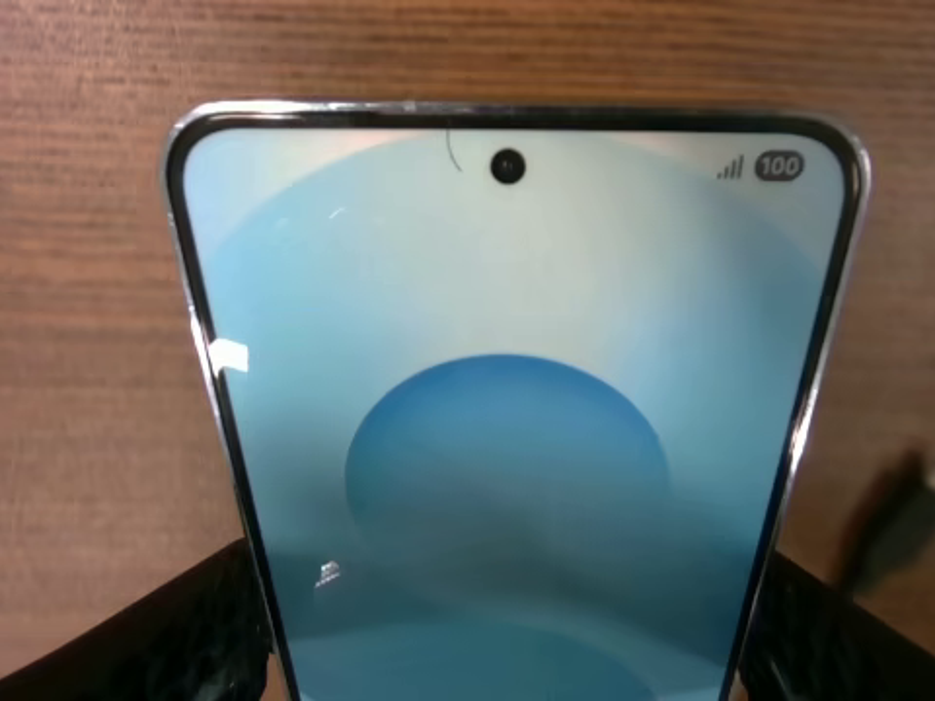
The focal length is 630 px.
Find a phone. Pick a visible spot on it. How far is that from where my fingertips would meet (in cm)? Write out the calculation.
Where the fingertips would meet: pixel (504, 576), depth ~ 9.5 cm
Phone: pixel (513, 291), depth ~ 6.8 cm
Ahead = object depth - fingertip depth = 6.8 - 9.5 = -2.7 cm
Right of the fingertips ~ 0.1 cm
Down from the fingertips ~ -4.0 cm
Total distance = sqrt(ahead**2 + right**2 + down**2) = sqrt((-2.7)**2 + 0.1**2 + (-4.0)**2) = 4.8 cm
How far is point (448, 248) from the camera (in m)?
0.066
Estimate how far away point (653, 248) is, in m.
0.066
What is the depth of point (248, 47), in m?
0.114
